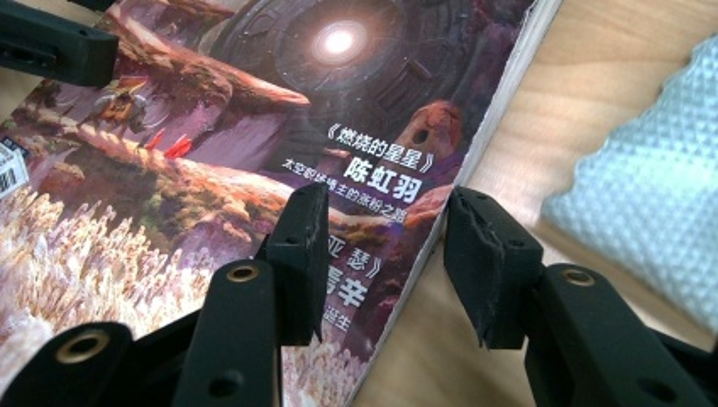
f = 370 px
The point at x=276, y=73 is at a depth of 13.8 centimeters.
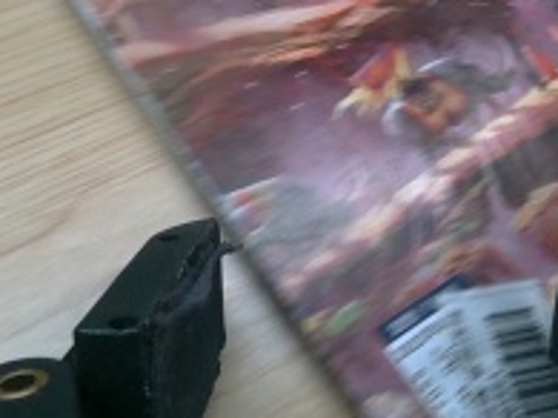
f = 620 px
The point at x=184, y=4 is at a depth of 14.0 centimeters.
